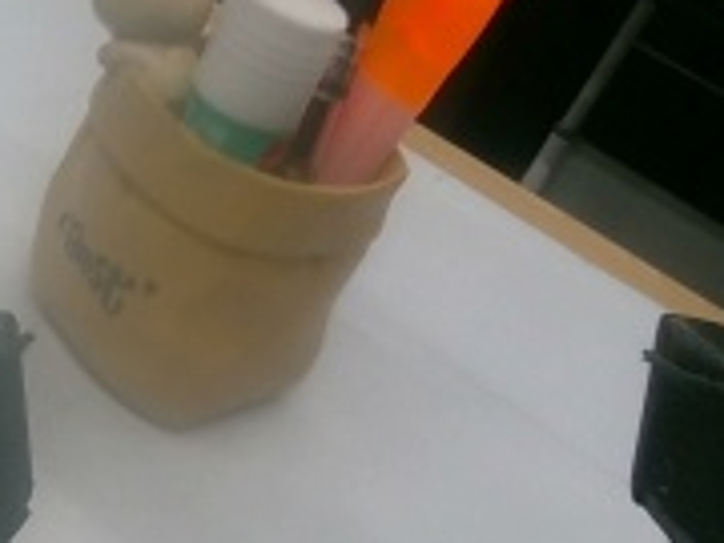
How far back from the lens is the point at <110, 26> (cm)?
That's 19.4 cm.

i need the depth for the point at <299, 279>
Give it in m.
The camera is 0.201 m from the point at <299, 279>.

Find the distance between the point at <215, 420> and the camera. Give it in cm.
It's about 22.9 cm away.

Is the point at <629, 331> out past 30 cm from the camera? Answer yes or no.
yes

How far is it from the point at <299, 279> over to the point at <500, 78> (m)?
Looks like 1.571 m.

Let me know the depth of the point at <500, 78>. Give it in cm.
170.7 cm, roughly.

